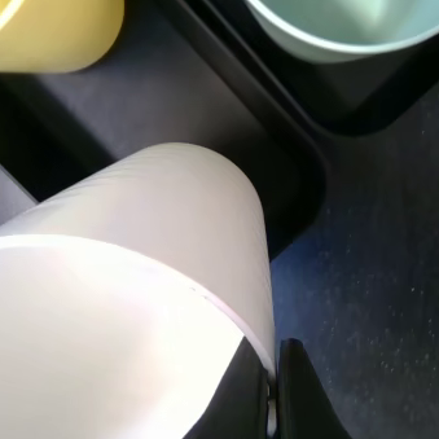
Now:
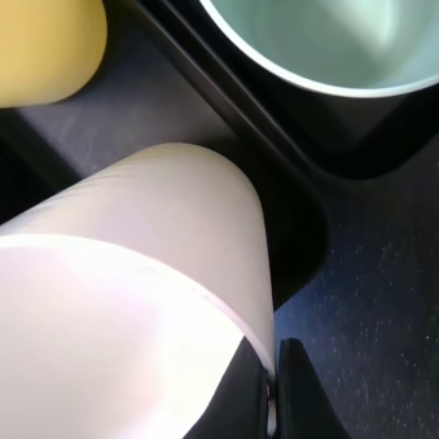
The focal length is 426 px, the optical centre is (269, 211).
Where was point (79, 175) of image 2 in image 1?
[97, 145]
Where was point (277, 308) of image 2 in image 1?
[275, 265]
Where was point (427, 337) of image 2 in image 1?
[413, 289]
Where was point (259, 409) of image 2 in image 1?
on the gripper
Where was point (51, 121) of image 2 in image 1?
[69, 88]
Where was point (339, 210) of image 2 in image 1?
[334, 173]
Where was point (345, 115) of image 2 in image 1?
[339, 87]
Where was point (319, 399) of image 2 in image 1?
on the gripper
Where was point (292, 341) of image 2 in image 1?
on the gripper
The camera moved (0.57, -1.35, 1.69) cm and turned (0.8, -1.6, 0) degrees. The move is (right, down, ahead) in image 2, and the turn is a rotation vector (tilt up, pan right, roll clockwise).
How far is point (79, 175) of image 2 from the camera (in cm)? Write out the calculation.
In image 1: (97, 145)
Lens distortion: small
Corrected for the turn = (97, 145) rotated by (-0.8, 1.6, 0) degrees = (111, 152)
Disparity in x = 111 - 79 = 32 px
Pixels from centre = 111 - 269 = -158 px
Depth = (focal length × move right - pixels from centre × move ahead) / disparity = (426 × 0.57 - (-158) × 1.69) / 32 = (242.82 - (-267.02)) / 32 = 509.84 / 32 = 15.9 cm
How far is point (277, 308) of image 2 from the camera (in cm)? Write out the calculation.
In image 1: (275, 265)
Lens distortion: small
Corrected for the turn = (275, 265) rotated by (-0.8, 1.6, 0) degrees = (287, 271)
Disparity in y = 271 - 308 = -37 px
Pixels from centre = 271 - 211 = 60 px
Depth = (focal length × move down - pixels from centre × move ahead) / disparity = (426 × (-1.35) - 60 × 1.69) / (-37) = (-575.1 - 101.4) / (-37) = -676.5 / (-37) = 18.3 cm
